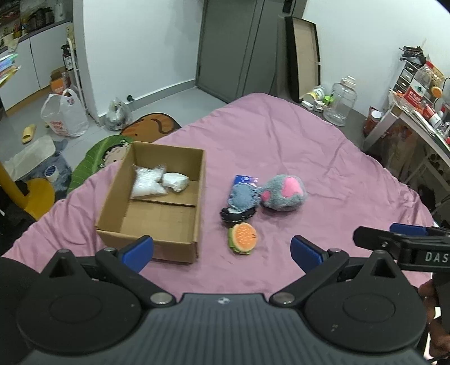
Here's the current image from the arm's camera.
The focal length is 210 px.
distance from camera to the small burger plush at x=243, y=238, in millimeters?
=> 354 mm.
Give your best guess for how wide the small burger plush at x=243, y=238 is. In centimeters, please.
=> 5.2 cm.
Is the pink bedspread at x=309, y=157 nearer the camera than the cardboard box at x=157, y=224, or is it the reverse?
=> The cardboard box.
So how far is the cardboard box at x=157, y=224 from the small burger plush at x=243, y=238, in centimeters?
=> 15.8 cm.
